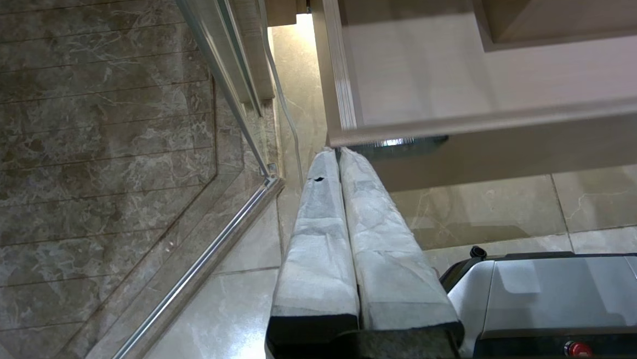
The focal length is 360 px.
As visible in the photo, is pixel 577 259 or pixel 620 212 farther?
pixel 620 212

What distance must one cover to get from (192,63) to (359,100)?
17.78 inches

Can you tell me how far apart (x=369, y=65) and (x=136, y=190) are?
49.6 centimetres

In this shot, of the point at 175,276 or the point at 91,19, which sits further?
the point at 91,19

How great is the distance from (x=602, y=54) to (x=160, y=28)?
2.680 ft

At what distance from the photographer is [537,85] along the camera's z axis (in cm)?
50.1

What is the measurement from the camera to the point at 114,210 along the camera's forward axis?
0.658 metres

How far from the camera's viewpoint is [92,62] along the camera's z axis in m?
0.753

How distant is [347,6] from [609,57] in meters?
0.371

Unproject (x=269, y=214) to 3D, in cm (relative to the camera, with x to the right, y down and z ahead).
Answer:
(-9.9, 6.9, 69.4)

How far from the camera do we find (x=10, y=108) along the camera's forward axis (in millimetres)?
716

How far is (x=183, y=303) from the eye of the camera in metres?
0.624

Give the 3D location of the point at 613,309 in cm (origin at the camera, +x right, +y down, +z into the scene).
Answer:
(36.0, 16.0, 44.5)

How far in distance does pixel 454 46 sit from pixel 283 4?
26.0 cm

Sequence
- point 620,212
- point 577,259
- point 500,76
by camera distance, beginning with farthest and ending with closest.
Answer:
point 620,212 > point 500,76 > point 577,259

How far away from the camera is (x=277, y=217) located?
692 millimetres

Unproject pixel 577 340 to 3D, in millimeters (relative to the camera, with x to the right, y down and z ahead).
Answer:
(312, 195, 437)

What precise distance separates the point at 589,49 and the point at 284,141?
0.513 m

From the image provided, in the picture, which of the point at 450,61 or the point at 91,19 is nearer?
the point at 450,61

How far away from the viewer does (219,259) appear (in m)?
0.651

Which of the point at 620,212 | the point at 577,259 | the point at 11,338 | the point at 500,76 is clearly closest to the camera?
the point at 577,259

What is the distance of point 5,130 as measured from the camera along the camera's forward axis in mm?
701

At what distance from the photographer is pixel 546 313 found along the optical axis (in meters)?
0.442
